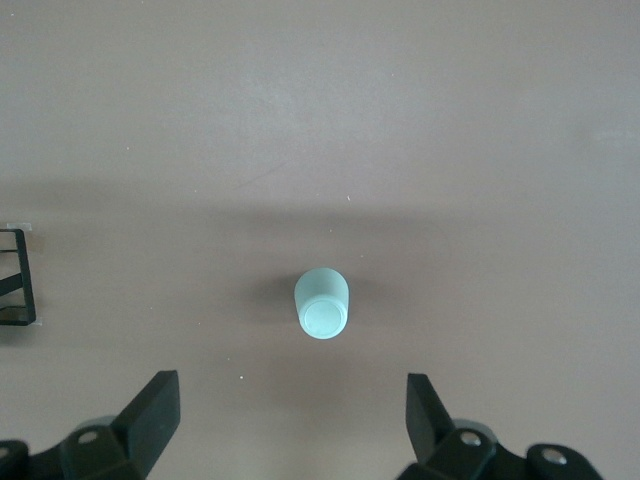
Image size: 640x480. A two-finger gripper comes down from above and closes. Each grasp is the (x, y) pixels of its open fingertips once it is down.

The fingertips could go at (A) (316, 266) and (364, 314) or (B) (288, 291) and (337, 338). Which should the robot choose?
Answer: B

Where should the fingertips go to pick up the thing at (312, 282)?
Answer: [[290, 306], [353, 302]]

